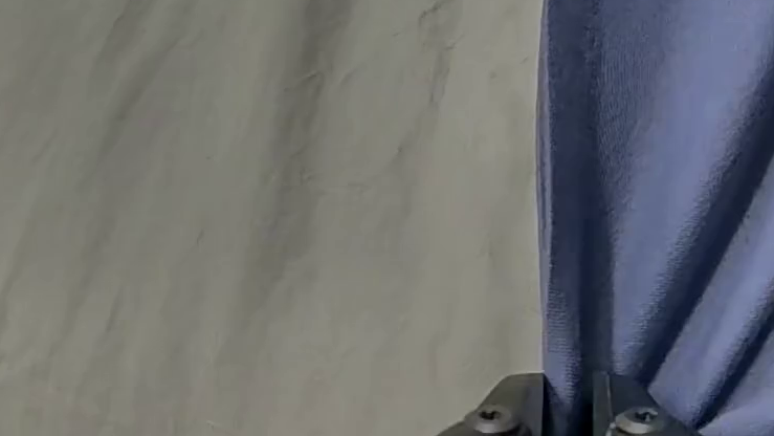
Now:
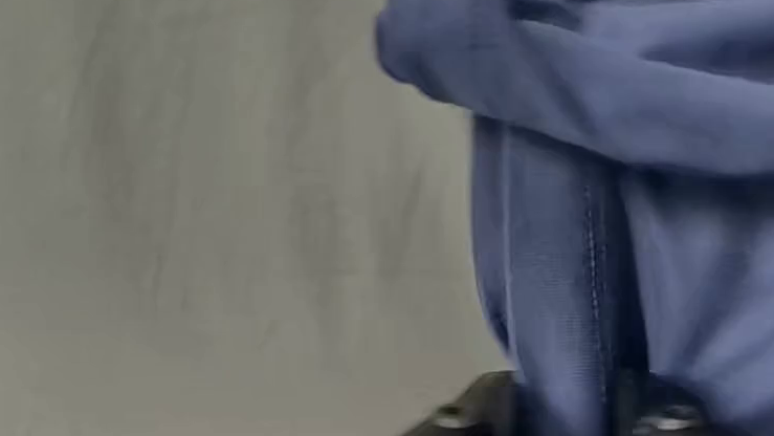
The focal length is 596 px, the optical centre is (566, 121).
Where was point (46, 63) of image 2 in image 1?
out of view
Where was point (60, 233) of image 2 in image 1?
out of view
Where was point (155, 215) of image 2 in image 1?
out of view
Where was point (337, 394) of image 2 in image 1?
out of view
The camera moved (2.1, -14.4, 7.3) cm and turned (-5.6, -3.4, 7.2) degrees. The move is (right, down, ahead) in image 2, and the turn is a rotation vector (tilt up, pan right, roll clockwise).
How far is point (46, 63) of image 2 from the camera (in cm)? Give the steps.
Same point in image 1: out of view, so can't triangulate
Depth ≈ 14.4 cm
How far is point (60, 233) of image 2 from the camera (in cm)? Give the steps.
Same point in image 1: out of view, so can't triangulate
Depth ≈ 12.3 cm
